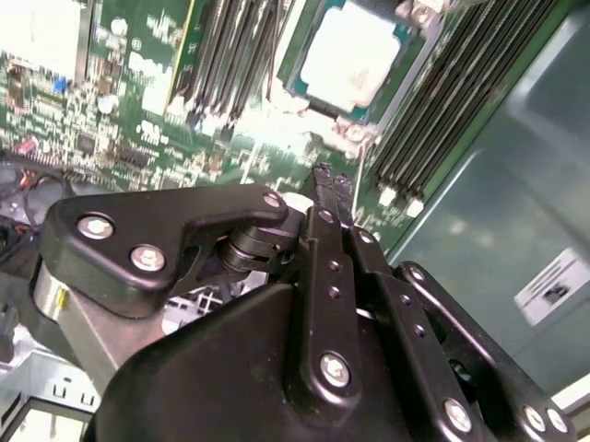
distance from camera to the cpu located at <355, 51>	19cm
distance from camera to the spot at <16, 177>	24cm
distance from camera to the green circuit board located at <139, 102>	22cm
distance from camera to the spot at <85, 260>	6cm
